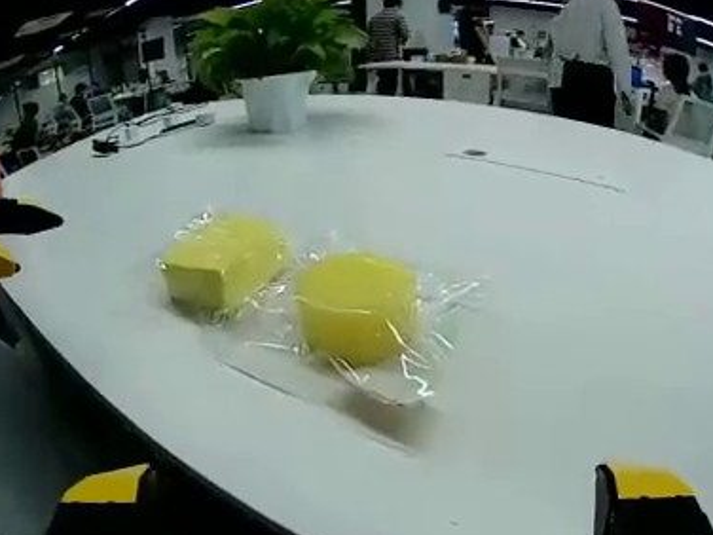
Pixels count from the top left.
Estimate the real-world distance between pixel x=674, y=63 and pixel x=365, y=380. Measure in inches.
approx 116.4 inches
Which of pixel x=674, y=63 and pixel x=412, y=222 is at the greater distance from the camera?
pixel x=674, y=63
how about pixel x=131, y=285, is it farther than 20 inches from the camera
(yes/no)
no
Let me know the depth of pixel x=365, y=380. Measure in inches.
It's 8.9 inches away.
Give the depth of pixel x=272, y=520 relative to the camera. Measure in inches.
The camera is 6.1 inches from pixel x=272, y=520.
